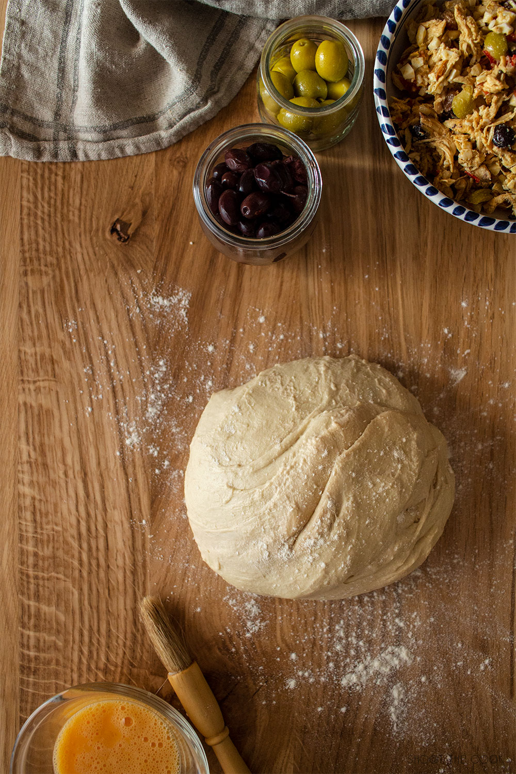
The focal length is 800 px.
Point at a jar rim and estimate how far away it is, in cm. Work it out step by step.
Location: (253, 137)
Edges: (211, 142), (305, 227)
Span in the image = sqrt((305 - 211)^2 + (227 - 142)^2) = 127 px
True span ≈ 7.8 cm
Depth = focal length * true span / span in the image = 800 * 7.8 / 127 = 49.1 cm
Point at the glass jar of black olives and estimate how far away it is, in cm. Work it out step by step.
Location: (257, 193)
Edges: (257, 124), (258, 263)
Span in the image = sqrt((258 - 257)^2 + (263 - 124)^2) = 139 px
True span ≈ 8.4 cm
Depth = focal length * true span / span in the image = 800 * 8.4 / 139 = 48.3 cm
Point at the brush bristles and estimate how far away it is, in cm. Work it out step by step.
Location: (164, 635)
Edges: (144, 597), (182, 670)
Span in the image = sqrt((182 - 144)^2 + (670 - 597)^2) = 82 px
True span ≈ 5.3 cm
Depth = focal length * true span / span in the image = 800 * 5.3 / 82 = 51.7 cm
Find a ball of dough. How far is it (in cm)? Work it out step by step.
Location: (317, 481)
Edges: (185, 495), (449, 467)
Span in the image = sqrt((449 - 185)^2 + (495 - 467)^2) = 265 px
True span ≈ 16.0 cm
Depth = focal length * true span / span in the image = 800 * 16.0 / 265 = 48.3 cm
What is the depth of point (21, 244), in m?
0.547
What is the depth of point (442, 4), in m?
0.484
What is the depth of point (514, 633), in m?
0.533
